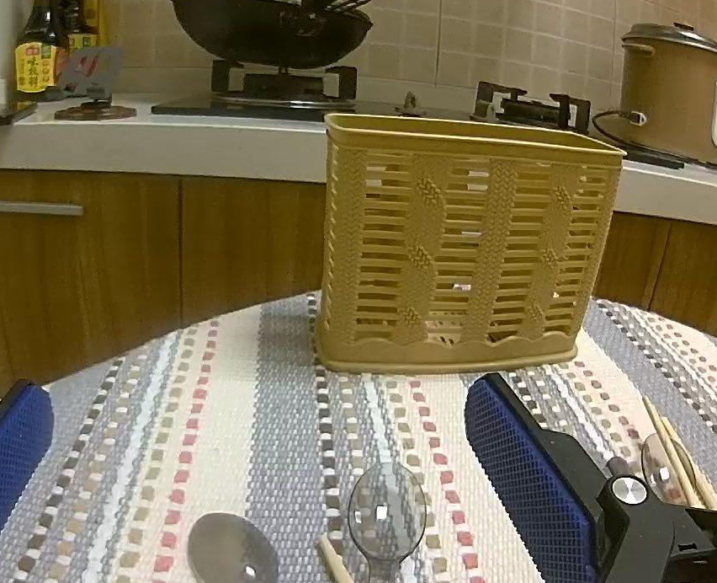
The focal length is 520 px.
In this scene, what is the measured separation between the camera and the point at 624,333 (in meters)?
0.384

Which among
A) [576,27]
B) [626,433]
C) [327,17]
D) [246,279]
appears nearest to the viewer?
[626,433]

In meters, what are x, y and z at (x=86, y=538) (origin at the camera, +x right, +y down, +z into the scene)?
(-0.107, 0.107, 0.178)

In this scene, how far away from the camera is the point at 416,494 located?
0.232 meters

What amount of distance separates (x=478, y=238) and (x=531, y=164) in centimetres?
5.2

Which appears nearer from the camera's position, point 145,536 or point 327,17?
point 145,536

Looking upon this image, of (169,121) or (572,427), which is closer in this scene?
(572,427)

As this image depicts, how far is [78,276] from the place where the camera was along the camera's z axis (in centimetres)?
51.7

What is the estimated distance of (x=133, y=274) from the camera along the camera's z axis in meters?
0.523

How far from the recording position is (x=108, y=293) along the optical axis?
20.86 inches

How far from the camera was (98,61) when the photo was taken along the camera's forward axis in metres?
0.465

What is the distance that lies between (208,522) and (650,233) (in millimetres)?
600

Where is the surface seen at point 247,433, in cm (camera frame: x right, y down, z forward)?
(-5.5, 7.4, 25.8)

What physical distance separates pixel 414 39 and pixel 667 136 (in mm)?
550

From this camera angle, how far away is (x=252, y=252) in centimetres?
52.5

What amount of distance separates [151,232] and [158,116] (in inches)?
5.19

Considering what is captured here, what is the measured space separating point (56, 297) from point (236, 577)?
18.59 inches

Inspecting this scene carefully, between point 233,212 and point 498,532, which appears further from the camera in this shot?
point 233,212

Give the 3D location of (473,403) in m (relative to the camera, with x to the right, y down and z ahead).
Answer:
(0.027, 0.025, 0.114)

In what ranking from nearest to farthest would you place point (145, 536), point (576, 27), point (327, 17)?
point (145, 536) → point (327, 17) → point (576, 27)

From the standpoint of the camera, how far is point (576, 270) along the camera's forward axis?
12.49 inches

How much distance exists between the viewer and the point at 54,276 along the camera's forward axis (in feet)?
1.689

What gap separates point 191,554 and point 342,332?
0.161 metres
